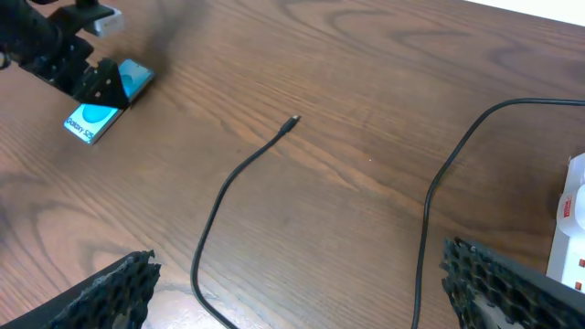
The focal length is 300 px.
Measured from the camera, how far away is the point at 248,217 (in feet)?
1.164

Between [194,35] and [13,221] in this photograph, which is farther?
[194,35]

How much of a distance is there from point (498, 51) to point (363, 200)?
11.19 inches

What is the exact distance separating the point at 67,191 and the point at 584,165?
0.622 m

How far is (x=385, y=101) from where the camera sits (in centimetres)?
39.2

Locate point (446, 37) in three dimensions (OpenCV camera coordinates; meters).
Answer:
(0.224, -0.180, 0.421)

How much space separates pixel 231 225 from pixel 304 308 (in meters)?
0.124

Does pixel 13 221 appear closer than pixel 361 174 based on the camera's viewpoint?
No

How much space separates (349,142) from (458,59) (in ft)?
0.639

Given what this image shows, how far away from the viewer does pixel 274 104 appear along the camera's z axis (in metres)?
0.414

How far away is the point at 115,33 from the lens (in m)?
0.520

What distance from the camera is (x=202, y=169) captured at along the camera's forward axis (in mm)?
389

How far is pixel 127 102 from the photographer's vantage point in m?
0.422

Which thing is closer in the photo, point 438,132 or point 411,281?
point 411,281

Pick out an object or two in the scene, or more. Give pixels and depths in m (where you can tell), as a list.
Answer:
- cable [213,214]
- red marking [568,208]: 0.275 m

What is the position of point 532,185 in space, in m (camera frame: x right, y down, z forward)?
(0.269, 0.026, 0.325)

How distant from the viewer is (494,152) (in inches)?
13.64

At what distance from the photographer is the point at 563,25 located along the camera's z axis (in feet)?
1.321
